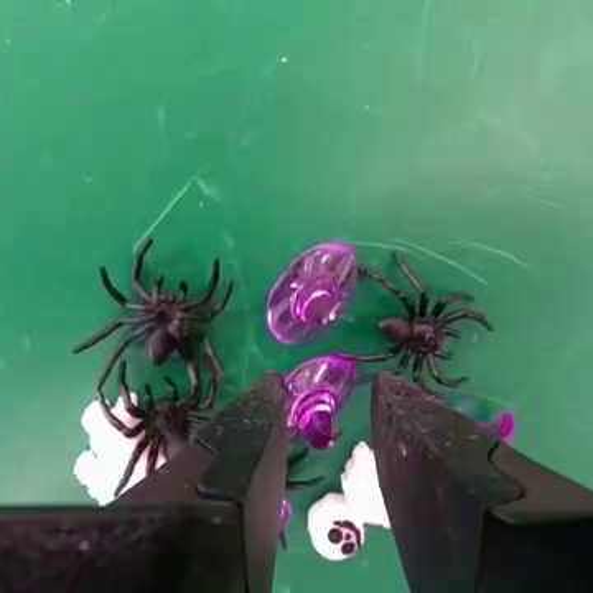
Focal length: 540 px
How much space is there between your fingertips and the black spider at pixel (x=417, y=331) in centimetres? 2.5 centimeters
Would the tool's pointing direction hit within 2.9 centimeters of the small purple trinket at pixel (x=312, y=290)? (yes/no) yes
i need the depth for the small purple trinket at pixel (x=312, y=290)
Measure in centimetres. 11.5 centimeters
